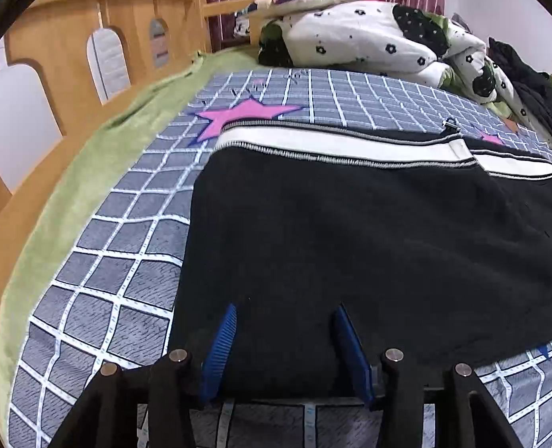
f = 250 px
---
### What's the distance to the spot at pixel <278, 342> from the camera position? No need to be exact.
It's 103 mm away.

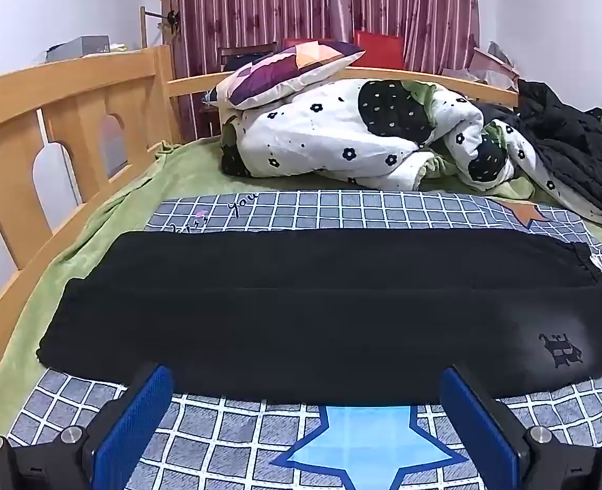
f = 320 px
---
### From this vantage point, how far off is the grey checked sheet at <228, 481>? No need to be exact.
215 mm from the camera.

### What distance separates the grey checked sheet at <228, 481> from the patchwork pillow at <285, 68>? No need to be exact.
Roughly 751 mm in a straight line.

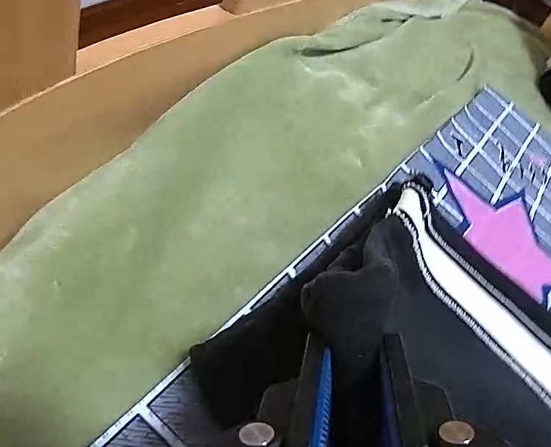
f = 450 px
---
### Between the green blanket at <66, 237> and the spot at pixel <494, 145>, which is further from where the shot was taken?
My answer is the spot at pixel <494, 145>.

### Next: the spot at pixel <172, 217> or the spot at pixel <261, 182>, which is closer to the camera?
The spot at pixel <172, 217> is nearer.

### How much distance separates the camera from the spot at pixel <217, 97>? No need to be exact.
Looks like 307 mm.

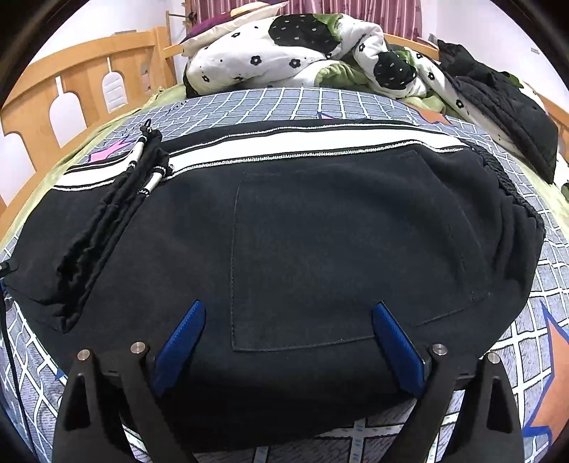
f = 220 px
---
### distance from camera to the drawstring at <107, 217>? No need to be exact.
It's roughly 127 mm from the lens.

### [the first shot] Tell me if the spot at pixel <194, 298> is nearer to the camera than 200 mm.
Yes.

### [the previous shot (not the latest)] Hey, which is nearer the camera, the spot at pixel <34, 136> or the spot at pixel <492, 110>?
The spot at pixel <34, 136>.

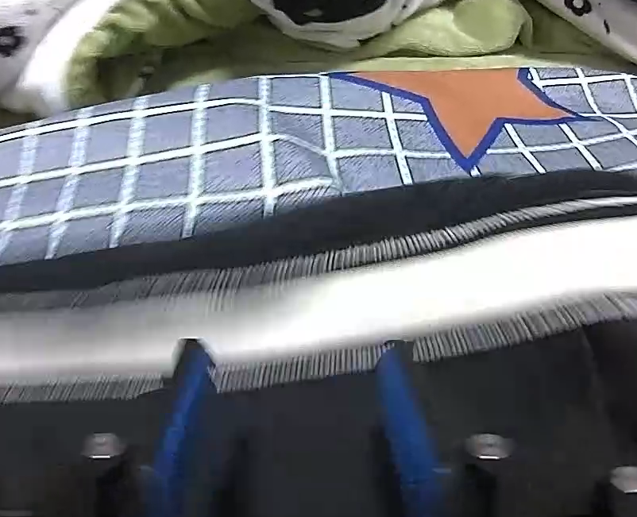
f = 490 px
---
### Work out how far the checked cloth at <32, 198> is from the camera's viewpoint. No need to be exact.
It's roughly 273 mm from the lens.

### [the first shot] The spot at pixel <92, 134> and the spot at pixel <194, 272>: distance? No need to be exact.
Roughly 371 mm in a straight line.

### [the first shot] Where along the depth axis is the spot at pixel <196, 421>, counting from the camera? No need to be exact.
Close to 87 mm.

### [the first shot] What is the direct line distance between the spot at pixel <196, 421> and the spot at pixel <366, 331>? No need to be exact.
It's about 94 mm.

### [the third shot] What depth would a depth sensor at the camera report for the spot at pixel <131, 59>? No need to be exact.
That's 247 mm.

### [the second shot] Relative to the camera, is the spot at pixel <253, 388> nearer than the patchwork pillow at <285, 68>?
Yes.

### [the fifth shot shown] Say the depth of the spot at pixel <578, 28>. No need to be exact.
Somewhere near 365 mm.

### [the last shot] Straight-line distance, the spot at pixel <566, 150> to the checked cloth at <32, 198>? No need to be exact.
About 346 mm, straight-line.

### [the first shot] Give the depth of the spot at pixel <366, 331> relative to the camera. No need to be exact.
Depth: 84 mm.

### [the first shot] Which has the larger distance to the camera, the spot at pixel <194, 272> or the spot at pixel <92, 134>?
The spot at pixel <92, 134> is more distant.

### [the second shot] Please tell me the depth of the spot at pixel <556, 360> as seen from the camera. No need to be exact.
The spot at pixel <556, 360> sits about 277 mm away.

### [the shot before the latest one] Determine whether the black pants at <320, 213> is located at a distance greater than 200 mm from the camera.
No.

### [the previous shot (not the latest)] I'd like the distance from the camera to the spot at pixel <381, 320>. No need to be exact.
94 mm or so.

